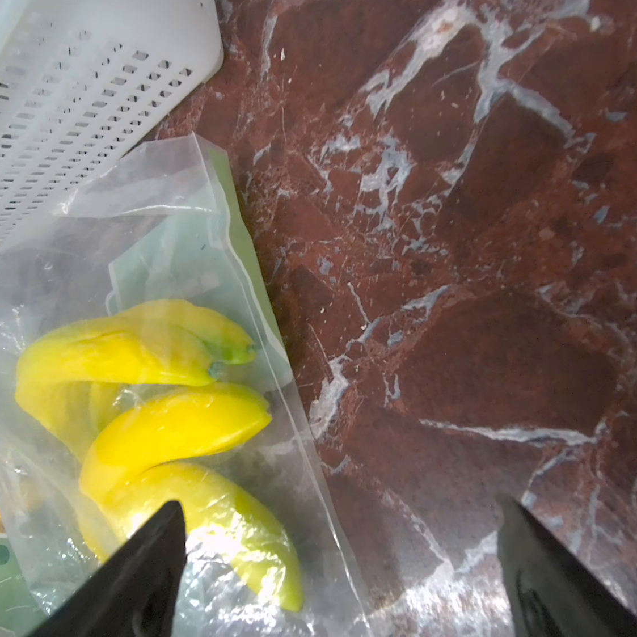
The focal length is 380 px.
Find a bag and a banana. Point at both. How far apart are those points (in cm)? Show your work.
Bag: pixel (110, 368), depth ≈ 18.1 cm
Banana: pixel (190, 422), depth ≈ 17.0 cm
Difference in the image plane ≈ 4.6 cm
Depth difference = 18.1 - 17.0 = 1.1 cm
Straight-line distance = sqrt(difference in the image plane^2 + depth difference^2) = sqrt(4.6^2 + 1.1^2) = 4.7 cm
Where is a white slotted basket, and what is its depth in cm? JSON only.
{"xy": [31, 61], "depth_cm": 16.4}
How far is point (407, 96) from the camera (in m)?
0.163
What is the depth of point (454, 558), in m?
0.146
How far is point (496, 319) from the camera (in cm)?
14.1
